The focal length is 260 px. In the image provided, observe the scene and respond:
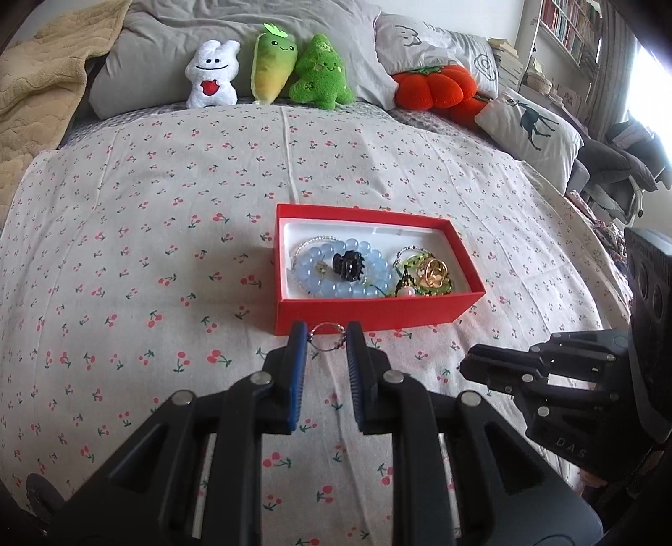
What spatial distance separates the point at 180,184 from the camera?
11.30 inches

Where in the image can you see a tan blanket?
[38,97]

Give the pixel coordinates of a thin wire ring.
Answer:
[329, 336]

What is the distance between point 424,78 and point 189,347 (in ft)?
3.045

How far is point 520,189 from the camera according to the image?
0.465 m

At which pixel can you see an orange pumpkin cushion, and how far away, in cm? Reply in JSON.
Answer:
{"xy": [434, 87], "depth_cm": 62.8}

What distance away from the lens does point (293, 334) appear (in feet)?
0.363

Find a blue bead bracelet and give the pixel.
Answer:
[336,288]

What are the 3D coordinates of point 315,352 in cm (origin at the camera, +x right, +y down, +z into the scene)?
(-0.7, 6.9, 19.4)

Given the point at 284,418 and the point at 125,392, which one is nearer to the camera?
the point at 284,418

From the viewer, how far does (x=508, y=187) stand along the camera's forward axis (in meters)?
0.455

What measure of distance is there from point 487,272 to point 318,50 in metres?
0.579

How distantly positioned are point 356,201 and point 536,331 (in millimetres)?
288

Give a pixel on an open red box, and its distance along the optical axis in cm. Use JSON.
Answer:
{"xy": [370, 311], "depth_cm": 18.3}

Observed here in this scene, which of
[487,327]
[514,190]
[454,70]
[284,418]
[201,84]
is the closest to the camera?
[284,418]

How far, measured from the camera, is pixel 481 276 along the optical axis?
11.22 inches

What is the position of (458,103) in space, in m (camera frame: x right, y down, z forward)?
(0.459, -0.551, 0.672)

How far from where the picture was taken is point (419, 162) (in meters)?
0.413

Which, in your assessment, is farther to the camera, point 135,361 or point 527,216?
point 527,216

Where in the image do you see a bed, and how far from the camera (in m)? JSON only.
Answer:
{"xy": [125, 234], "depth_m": 0.223}

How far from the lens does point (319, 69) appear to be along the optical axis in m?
0.467

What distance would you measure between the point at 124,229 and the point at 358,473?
12.76 inches

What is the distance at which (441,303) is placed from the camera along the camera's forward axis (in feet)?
0.636
